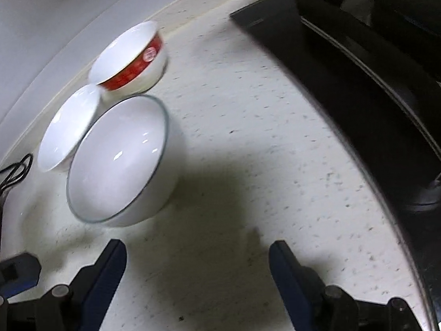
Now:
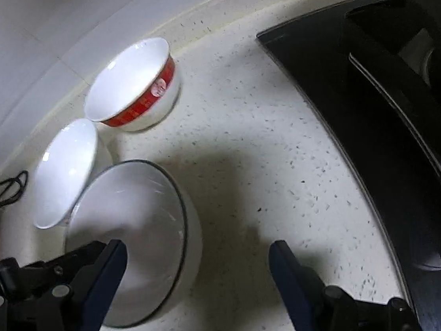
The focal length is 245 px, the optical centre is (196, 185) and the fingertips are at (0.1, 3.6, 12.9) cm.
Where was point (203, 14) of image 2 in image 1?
[186, 4]
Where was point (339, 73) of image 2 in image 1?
[298, 33]
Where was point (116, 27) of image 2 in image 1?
[116, 16]
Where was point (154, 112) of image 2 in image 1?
[146, 76]
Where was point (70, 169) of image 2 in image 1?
[76, 121]
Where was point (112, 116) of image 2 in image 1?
[110, 77]
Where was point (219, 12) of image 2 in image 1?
[200, 2]
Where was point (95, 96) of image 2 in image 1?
[98, 66]
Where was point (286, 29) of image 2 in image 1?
[253, 7]
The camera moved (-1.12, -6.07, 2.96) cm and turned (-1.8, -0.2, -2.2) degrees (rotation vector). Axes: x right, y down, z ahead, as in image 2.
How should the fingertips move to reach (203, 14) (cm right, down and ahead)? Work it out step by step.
Match in image 1: (186, 4)
Lens distortion: too large to triangulate
Estimated depth ≈ 22.8 cm
Right of the camera ≈ 0.7 cm
Down from the camera ≈ -19.3 cm
Offset = (right, down, depth) − fingertips = (0.7, -19.3, 22.8) − (0.1, 3.6, 12.9) = (0.6, -22.9, 9.9) cm
Would the fingertips close on that exact spot? no
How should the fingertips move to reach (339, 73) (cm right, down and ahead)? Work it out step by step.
Match in image 1: (298, 33)
Lens distortion: too large to triangulate
Estimated depth ≈ 15.1 cm
Right of the camera ≈ 11.0 cm
Down from the camera ≈ -8.6 cm
Offset = (right, down, depth) − fingertips = (11.0, -8.6, 15.1) − (0.1, 3.6, 12.9) = (10.9, -12.2, 2.2) cm
Would the fingertips close on that exact spot? no
